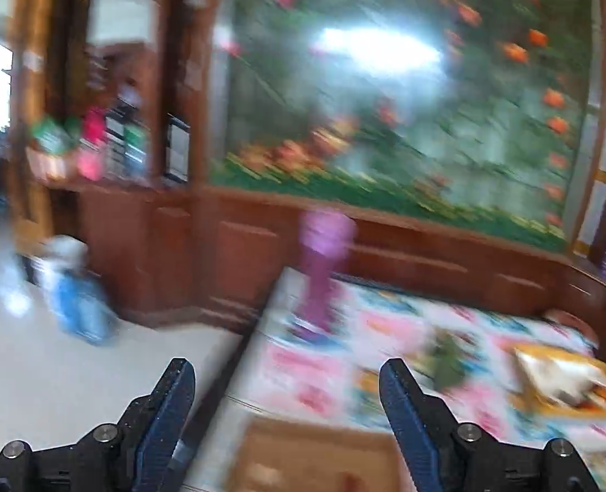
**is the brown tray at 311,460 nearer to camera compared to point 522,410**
Yes.

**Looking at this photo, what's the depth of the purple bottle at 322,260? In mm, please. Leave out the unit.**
540

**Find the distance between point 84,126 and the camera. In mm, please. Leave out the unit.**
1577

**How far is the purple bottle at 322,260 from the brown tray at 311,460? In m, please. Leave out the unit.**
0.299

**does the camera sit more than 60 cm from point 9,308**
Yes.

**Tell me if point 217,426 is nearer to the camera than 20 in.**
Yes.

